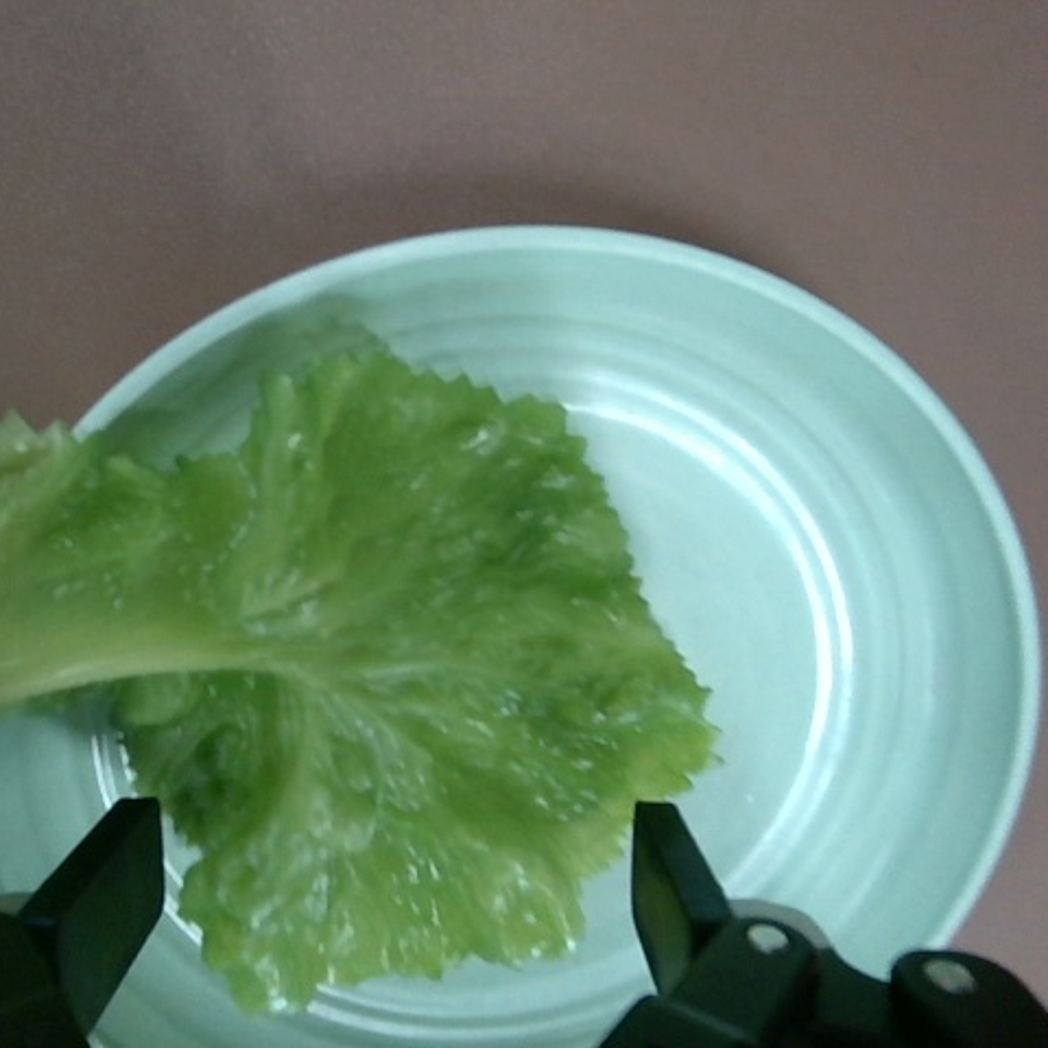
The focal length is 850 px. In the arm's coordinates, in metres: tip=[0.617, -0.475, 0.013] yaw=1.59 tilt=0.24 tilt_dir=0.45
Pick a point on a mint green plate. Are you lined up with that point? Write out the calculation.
Mint green plate: pixel (835, 549)
Going straight down, the gripper lands at: (397, 853)
Error right in the picture: about 0.087 m
Error up in the picture: about 0.055 m
Picture right, in the arm's axes = (cos(yaw), sin(yaw)) = (cos(1.59), sin(1.59)) = (-0.019, 1.000)
Picture up, in the arm's axes = (-sin(yaw), cos(yaw)) = (-1.000, -0.019)
Move = error right * picture right + error up * picture up = 0.087 * (-0.019, 1.000) + 0.055 * (-1.000, -0.019) = (-0.057, 0.086) m
Goal = tip + move = (0.617, -0.475) + (-0.057, 0.086) = (0.560, -0.389) m
Distance to move = sqrt((-0.057)^2 + 0.086^2) = 0.103 m
Lined up (within 0.02 m)? 0.103 >= 0.02, so no
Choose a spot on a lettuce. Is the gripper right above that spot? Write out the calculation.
Lettuce: pixel (376, 636)
Going straight down, the gripper lands at: (397, 853)
Error right in the picture: about -0.002 m
Error up in the picture: about 0.048 m
Picture right, in the arm's axes = (cos(yaw), sin(yaw)) = (cos(1.59), sin(1.59)) = (-0.019, 1.000)
Picture up, in the arm's axes = (-sin(yaw), cos(yaw)) = (-1.000, -0.019)
Move = error right * picture right + error up * picture up = -0.002 * (-0.019, 1.000) + 0.048 * (-1.000, -0.019) = (-0.048, -0.003) m
Goal = tip + move = (0.617, -0.475) + (-0.048, -0.003) = (0.569, -0.478) m
Distance to move = sqrt((-0.048)^2 + (-0.003)^2) = 0.048 m
Lined up (within 0.02 m)? 0.048 >= 0.02, so no
